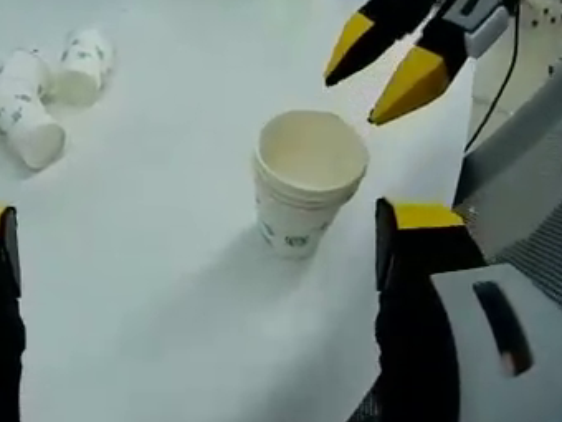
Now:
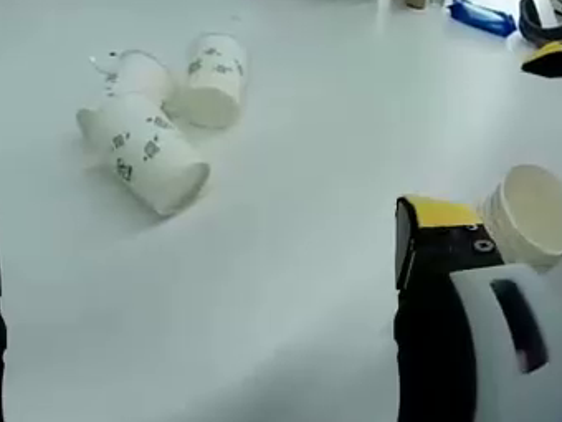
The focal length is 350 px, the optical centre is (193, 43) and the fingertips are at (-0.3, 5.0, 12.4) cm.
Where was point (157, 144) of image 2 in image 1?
[21, 113]
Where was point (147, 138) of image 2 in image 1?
[14, 109]
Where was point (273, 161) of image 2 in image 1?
[125, 125]
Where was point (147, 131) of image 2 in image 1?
[15, 104]
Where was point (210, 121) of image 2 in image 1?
[79, 99]
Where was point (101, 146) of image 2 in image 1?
out of view
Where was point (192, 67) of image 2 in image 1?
[63, 56]
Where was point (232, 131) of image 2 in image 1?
[96, 106]
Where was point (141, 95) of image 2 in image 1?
[17, 81]
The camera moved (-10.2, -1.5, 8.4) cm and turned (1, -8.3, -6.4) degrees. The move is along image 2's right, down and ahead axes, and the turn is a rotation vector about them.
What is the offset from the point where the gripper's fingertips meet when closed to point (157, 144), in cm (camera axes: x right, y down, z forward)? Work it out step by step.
Match in image 1: (21, 113)
Lens distortion: too large to triangulate
Depth by eye ≈ 24.2 cm
Right of the camera ≈ -2.6 cm
Down from the camera ≈ 7.2 cm
From the fingertips = (right, down, depth) − fingertips = (-2.6, 7.2, 24.2) − (-0.3, 5.0, 12.4) = (-2.3, 2.2, 11.8) cm
Between the fingers? no
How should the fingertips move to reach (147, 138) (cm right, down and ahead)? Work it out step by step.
Match in image 1: (14, 109)
Lens distortion: too large to triangulate
Depth by eye ≈ 24.5 cm
Right of the camera ≈ -3.3 cm
Down from the camera ≈ 6.8 cm
From the fingertips = (right, down, depth) − fingertips = (-3.3, 6.8, 24.5) − (-0.3, 5.0, 12.4) = (-3.0, 1.8, 12.1) cm
Between the fingers? no
